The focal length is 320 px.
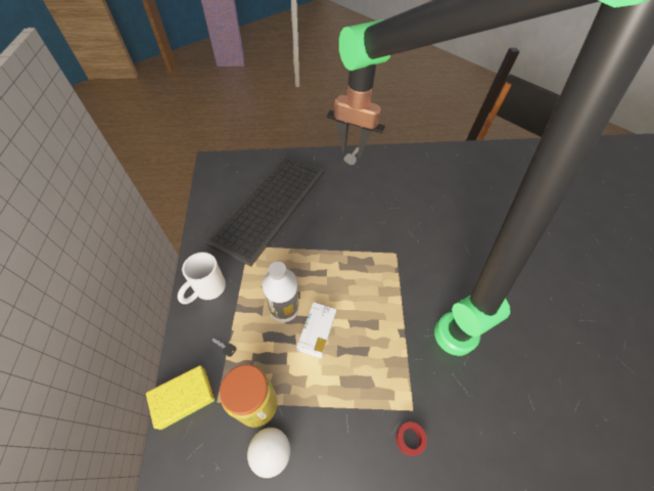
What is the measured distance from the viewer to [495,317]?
21.03 inches

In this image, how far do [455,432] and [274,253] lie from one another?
508mm

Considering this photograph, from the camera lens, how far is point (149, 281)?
111.7 centimetres

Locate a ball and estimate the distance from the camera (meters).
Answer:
(269,452), 0.487 meters

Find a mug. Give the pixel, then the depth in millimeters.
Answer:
[199,270], 701 millimeters

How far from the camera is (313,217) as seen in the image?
2.732 ft

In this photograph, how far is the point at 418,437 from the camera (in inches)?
22.15

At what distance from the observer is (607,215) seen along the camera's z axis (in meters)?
0.87

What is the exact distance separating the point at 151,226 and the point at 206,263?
61.0 centimetres

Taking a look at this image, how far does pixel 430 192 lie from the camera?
0.90m

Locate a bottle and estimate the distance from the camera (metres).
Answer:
(281,293), 0.573 metres

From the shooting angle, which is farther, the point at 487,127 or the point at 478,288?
the point at 487,127

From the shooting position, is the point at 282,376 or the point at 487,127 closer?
the point at 282,376

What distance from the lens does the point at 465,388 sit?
612 millimetres

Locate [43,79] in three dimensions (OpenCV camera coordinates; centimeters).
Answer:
(-60.7, -35.5, 69.2)

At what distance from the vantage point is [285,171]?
2.955 feet

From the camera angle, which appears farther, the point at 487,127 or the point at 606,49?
the point at 487,127

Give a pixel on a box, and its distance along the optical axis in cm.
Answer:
(317,329), 63.8 cm

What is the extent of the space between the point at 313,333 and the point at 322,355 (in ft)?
0.15

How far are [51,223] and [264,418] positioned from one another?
0.61 m

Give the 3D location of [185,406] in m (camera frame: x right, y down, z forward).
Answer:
(-0.240, 0.273, 0.548)
